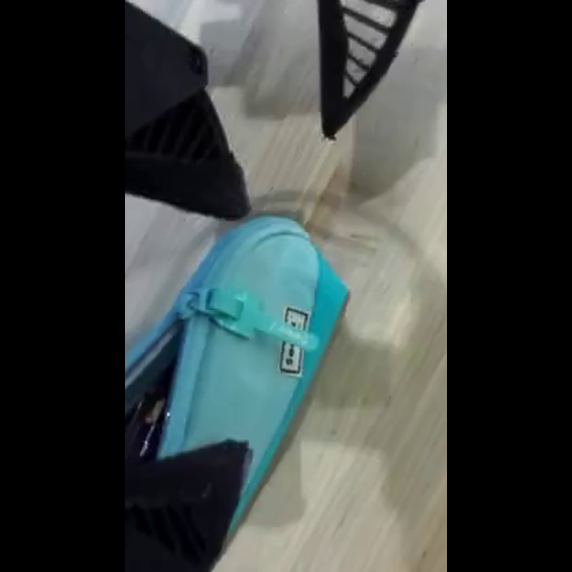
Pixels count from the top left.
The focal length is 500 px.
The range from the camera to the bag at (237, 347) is 21.7 centimetres.
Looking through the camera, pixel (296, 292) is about 25.1 centimetres away.
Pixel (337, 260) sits 29.6 centimetres from the camera.
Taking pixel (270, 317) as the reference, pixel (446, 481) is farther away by 4.7 centimetres.
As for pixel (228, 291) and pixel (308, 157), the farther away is pixel (308, 157).
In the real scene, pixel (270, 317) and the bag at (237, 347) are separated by 2.0 centimetres, point to point.
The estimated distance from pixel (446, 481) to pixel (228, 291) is 16.4 centimetres.
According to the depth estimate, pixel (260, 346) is 22.9 centimetres from the camera.
